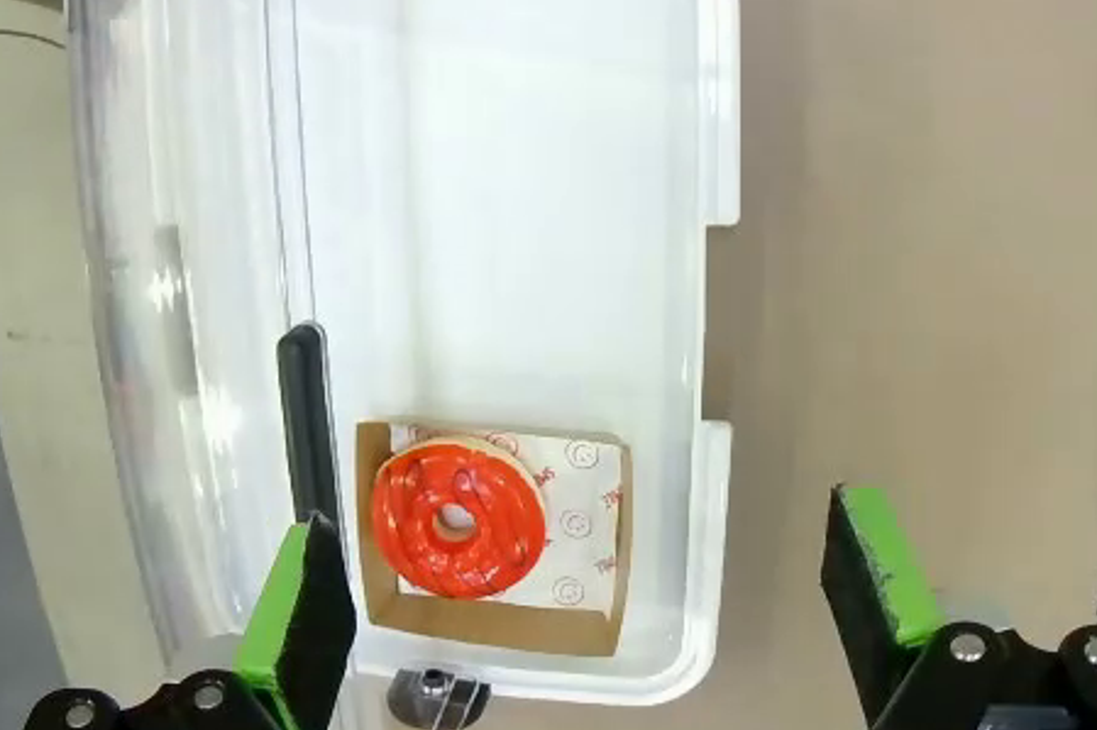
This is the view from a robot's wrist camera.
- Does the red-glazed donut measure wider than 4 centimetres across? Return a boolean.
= True
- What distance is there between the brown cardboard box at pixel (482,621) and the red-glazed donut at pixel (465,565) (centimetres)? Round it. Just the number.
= 5
